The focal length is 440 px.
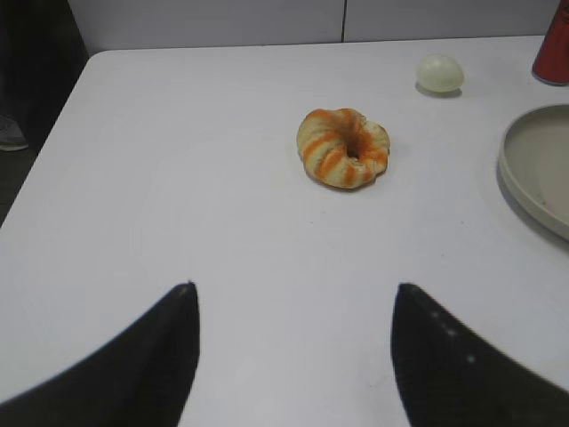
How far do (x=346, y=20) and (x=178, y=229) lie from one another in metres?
0.435

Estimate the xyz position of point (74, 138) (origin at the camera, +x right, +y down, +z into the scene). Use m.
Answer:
(-0.259, -0.075, 0.543)

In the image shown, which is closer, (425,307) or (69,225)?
(425,307)

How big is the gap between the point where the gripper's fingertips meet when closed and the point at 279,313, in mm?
256

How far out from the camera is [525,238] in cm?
40.8

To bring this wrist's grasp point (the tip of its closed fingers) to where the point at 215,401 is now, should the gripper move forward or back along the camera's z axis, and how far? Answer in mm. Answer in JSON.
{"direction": "forward", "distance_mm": 203}

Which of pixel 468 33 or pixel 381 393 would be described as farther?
pixel 468 33

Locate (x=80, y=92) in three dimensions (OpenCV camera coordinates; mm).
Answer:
(-285, -149, 616)

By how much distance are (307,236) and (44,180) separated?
1.002 ft

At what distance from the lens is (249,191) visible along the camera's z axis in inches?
18.42

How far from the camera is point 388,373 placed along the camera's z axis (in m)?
0.331

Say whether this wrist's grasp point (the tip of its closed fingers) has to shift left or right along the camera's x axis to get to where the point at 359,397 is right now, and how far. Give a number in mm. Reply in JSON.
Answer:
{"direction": "right", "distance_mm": 52}

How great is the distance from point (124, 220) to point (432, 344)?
16.02 inches

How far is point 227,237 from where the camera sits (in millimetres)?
427

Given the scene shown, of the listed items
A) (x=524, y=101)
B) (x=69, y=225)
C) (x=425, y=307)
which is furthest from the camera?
(x=524, y=101)

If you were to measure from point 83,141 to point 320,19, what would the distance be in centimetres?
38.9

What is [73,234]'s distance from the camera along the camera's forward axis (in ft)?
1.438

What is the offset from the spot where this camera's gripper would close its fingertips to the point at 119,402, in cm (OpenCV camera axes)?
(-2.9, -0.3, -5.0)

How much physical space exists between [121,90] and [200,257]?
326 millimetres

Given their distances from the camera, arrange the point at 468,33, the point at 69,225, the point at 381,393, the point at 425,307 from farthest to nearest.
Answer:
the point at 468,33
the point at 69,225
the point at 381,393
the point at 425,307

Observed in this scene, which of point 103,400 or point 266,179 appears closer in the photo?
point 103,400

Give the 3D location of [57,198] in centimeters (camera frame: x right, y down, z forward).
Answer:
(-24.4, 0.0, 47.3)

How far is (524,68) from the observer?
0.611 m

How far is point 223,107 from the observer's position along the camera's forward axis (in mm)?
577

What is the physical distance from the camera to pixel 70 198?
47.3 cm

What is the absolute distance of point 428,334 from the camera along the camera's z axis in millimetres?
92

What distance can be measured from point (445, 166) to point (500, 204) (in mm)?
69
